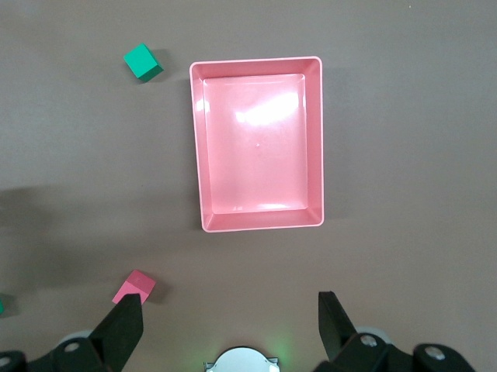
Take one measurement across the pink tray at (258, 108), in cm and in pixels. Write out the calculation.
Physical span: about 32.5 cm
Edges: (255, 60), (263, 228)
Span in pixels = sqrt((263 - 255)^2 + (228 - 60)^2) = 168 px
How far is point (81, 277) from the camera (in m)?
0.711
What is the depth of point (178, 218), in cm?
68.9
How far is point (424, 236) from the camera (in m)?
0.709
